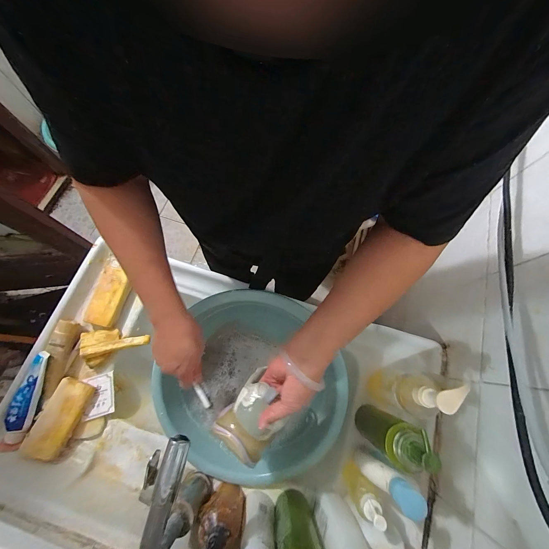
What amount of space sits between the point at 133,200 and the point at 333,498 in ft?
1.893

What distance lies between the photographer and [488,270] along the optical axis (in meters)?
0.494

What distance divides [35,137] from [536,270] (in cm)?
189.3

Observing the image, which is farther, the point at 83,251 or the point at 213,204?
the point at 83,251

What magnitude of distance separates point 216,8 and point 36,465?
0.759m

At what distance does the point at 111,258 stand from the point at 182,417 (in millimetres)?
385

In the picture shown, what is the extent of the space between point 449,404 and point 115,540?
21.30 inches

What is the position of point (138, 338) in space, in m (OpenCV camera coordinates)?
(-0.294, 0.139, 0.545)

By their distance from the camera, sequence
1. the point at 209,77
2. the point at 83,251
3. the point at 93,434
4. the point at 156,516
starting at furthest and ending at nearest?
the point at 83,251 → the point at 93,434 → the point at 209,77 → the point at 156,516

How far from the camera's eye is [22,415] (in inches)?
18.31

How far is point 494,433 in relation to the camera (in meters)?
0.380

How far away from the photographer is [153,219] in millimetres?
376

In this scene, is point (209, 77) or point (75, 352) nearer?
point (209, 77)

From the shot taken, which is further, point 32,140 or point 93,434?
point 32,140

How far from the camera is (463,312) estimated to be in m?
0.522

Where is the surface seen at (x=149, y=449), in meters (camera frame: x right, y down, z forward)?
(-0.249, 0.349, 0.502)

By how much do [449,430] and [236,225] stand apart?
538 mm

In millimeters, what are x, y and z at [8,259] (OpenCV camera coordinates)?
(-910, -52, 865)

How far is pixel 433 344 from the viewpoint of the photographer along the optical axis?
1.766ft

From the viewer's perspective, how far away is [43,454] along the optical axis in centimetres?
44.8

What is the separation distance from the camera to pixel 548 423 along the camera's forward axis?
31.6 centimetres

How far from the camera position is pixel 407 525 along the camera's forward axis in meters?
0.451

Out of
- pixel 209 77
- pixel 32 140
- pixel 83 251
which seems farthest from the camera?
pixel 32 140
